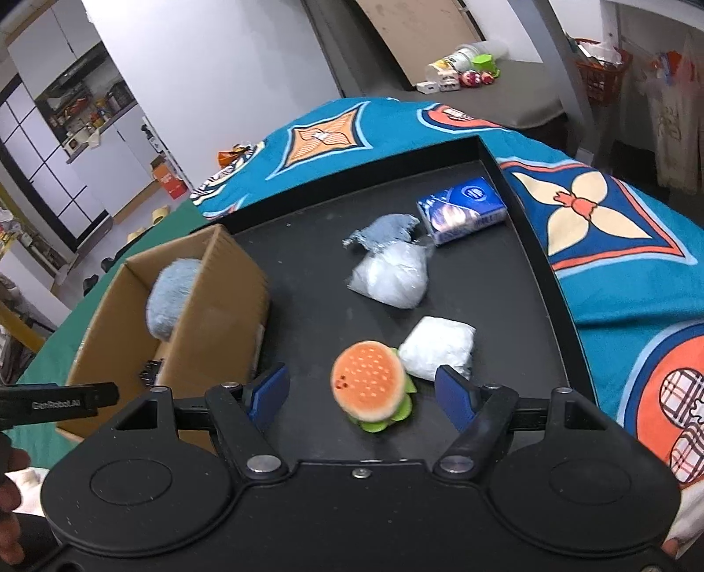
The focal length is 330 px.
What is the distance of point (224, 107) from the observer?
4.097 feet

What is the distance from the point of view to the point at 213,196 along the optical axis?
552mm

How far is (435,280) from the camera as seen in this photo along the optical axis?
0.858 ft

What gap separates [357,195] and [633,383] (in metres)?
0.332

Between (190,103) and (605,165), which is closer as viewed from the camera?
(605,165)

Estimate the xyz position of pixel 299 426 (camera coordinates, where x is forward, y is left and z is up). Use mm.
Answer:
(223, 45, -100)

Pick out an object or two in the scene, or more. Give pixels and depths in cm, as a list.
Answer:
- black tray (506, 286): 23.6 cm
- grey-blue cloth (383, 230): 28.2 cm
- fluffy blue plush (170, 293): 23.9 cm
- blue patterned blanket (594, 220): 23.9 cm
- blue tissue pack (462, 208): 26.8 cm
- cardboard box (220, 308): 22.5 cm

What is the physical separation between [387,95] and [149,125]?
3.894 feet

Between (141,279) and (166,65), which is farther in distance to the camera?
(166,65)

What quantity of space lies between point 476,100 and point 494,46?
0.331 m

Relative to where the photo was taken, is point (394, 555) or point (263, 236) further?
point (263, 236)

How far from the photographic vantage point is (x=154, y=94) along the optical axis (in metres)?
1.033

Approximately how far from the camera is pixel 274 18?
1.100 meters

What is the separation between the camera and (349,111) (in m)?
0.552

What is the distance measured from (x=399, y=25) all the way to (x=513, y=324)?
0.756 m

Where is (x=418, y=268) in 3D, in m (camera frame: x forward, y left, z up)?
(0.230, -0.040, 0.015)

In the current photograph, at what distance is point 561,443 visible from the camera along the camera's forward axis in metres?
0.056

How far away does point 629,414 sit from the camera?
150 mm
